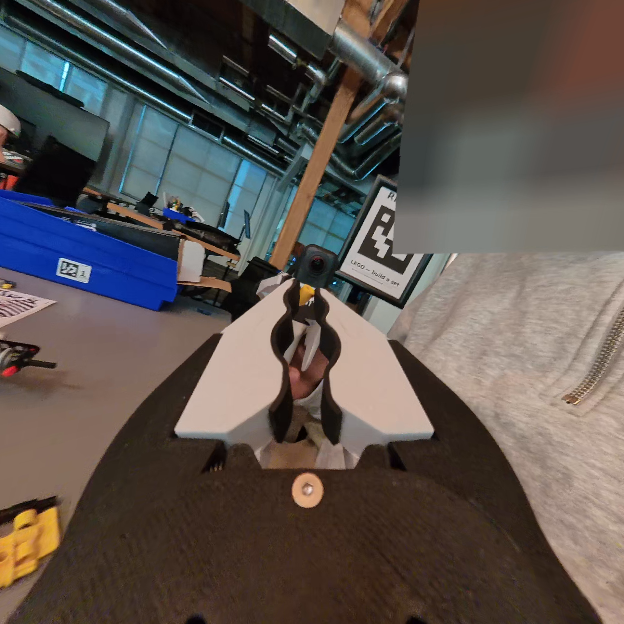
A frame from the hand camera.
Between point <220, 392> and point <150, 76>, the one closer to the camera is point <220, 392>.
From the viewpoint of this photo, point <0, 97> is 14 feet away.
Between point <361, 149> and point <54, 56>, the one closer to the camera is point <361, 149>.
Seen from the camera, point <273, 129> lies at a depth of 16 feet.
